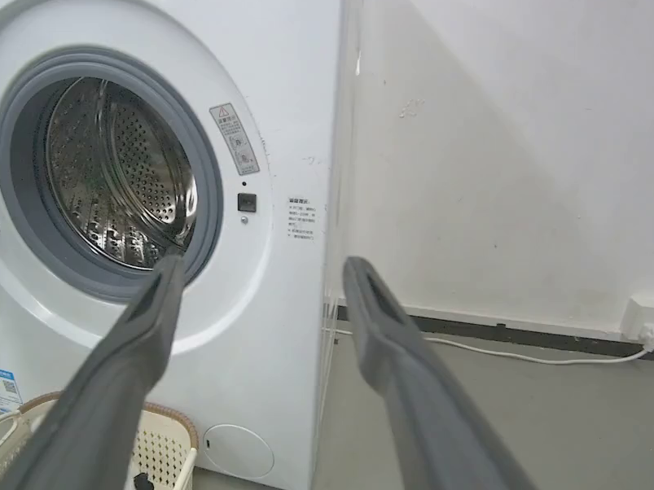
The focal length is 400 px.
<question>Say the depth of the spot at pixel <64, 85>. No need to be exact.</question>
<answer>47 centimeters</answer>
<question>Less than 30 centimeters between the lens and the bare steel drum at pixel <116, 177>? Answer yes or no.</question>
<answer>no</answer>
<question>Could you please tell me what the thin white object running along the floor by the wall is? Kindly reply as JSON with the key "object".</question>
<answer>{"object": "power cord"}</answer>
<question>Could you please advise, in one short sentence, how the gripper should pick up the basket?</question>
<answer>Grip it gently by its rim and keep it level so nothing inside falls out.</answer>
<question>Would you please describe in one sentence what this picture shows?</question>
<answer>Two grey gripper fingers reach toward a white front-loading washing machine with its drum exposed, beside a white wall and a grey floor, with a cream basket at the lower left.</answer>
